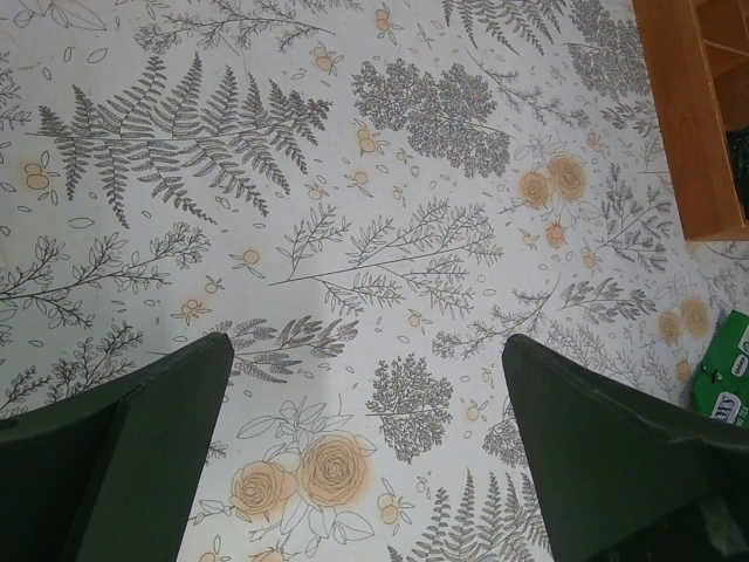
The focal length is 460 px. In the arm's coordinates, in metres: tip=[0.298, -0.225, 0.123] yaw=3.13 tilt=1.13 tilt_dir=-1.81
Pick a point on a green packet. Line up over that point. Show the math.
Green packet: at (721, 383)
Spot straight below the gripper: (280, 359)
Gap right in the image ≈ 0.382 m
Gap up in the image ≈ -0.016 m
Image right, in the arm's axes = (cos(yaw), sin(yaw)) = (cos(3.13), sin(3.13)) = (-1.000, 0.012)
Image up, in the arm's axes = (-sin(yaw), cos(yaw)) = (-0.012, -1.000)
Move = gap right · image right + gap up · image up = 0.382 · (-1.000, 0.012) + (-0.016) · (-0.012, -1.000) = (-0.382, 0.021) m
New position = tip + move = (0.298, -0.225) + (-0.382, 0.021) = (-0.084, -0.204) m
Length of the move = √((-0.382)² + 0.021²) = 0.383 m
Lined up already (within 0.02 m)? 0.383 ≥ 0.02, so no
